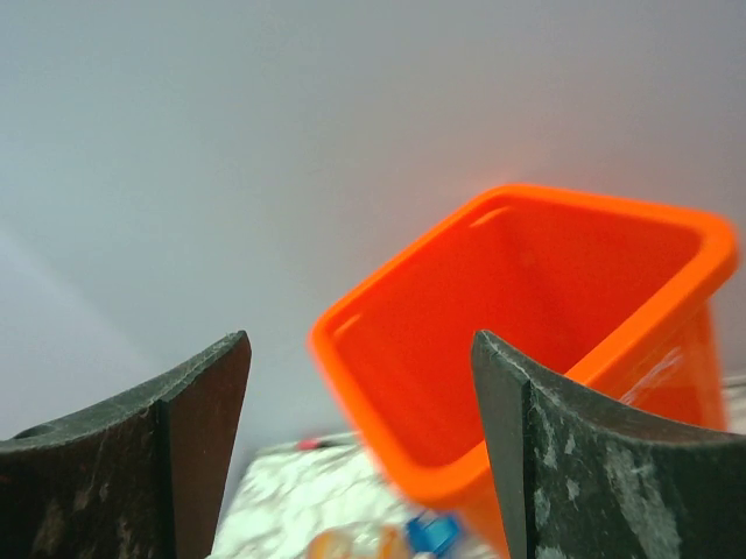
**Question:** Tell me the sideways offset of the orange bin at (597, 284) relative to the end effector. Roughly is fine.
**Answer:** Should be 25 cm to the right.

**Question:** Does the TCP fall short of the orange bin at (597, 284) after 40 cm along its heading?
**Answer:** Nope

